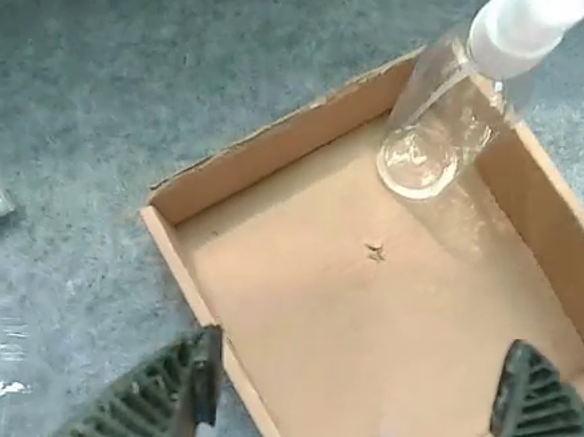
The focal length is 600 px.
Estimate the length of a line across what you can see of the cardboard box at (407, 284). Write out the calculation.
Actual size ≈ 15.4 cm
Endpoints: (235, 386), (570, 190)
Size in the image = √((570 − 235)² + (386 − 190)²) = 388 px
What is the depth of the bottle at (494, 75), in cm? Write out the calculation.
Actual size ≈ 3.4 cm
Endpoints: (451, 30), (521, 104)
Size in the image = √((521 − 451)² + (104 − 30)²) = 102 px
Depth = focal length × actual size / size in the image = 600 × 3.4 / 102 = 20.0 cm
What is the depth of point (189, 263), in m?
0.27
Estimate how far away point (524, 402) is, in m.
0.10
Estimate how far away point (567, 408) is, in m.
0.10
